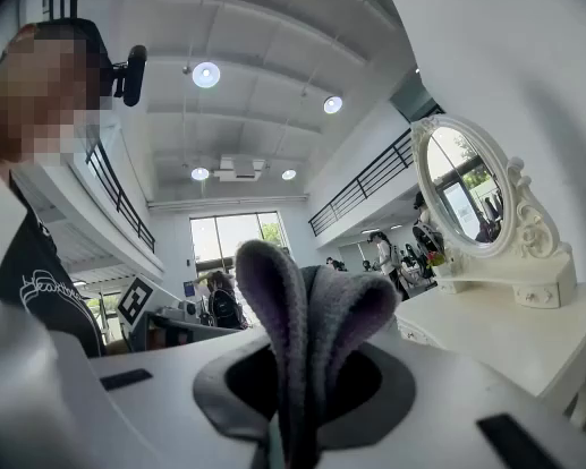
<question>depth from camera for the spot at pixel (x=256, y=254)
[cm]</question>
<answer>That's 6.8 cm.</answer>
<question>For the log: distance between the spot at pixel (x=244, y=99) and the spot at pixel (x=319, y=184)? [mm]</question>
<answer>Close to 3907 mm.</answer>
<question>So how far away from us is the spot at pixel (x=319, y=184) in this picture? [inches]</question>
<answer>It's roughly 255.2 in from the lens.</answer>
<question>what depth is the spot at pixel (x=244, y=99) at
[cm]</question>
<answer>The spot at pixel (x=244, y=99) sits about 369.3 cm away.</answer>
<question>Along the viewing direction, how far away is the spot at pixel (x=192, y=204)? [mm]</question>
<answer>Maybe 5285 mm.</answer>
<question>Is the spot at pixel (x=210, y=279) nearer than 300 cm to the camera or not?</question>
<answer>Yes.</answer>
